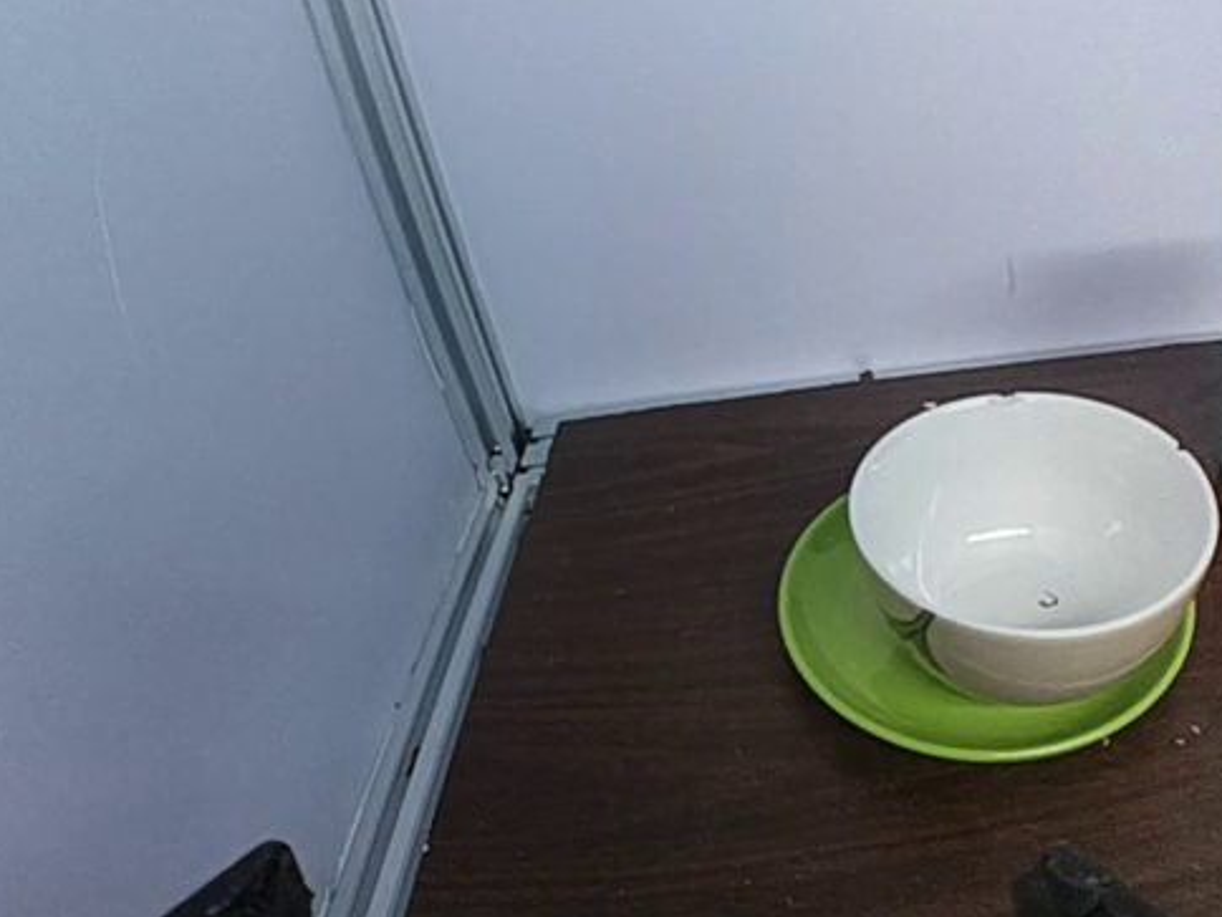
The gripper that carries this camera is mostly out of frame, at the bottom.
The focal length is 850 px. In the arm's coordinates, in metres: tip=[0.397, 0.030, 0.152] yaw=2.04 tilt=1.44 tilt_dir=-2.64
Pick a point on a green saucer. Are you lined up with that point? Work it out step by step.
Green saucer: pixel (872, 678)
Going straight down, the gripper lands: below the picture
Error right in the picture ≈ 0.045 m
Error up in the picture ≈ 0.144 m
Picture right, in the arm's axes = (cos(yaw), sin(yaw)) = (cos(2.04), sin(2.04)) = (-0.452, 0.892)
Picture up, in the arm's axes = (-sin(yaw), cos(yaw)) = (-0.892, -0.452)
Move = error right · picture right + error up · picture up = 0.045 · (-0.452, 0.892) + 0.144 · (-0.892, -0.452) = (-0.149, -0.025) m
New position = tip + move = (0.397, 0.030) + (-0.149, -0.025) = (0.248, 0.005) m
Distance to move = √((-0.149)² + (-0.025)²) = 0.151 m
Lined up (within 0.02 m)? 0.151 ≥ 0.02, so no
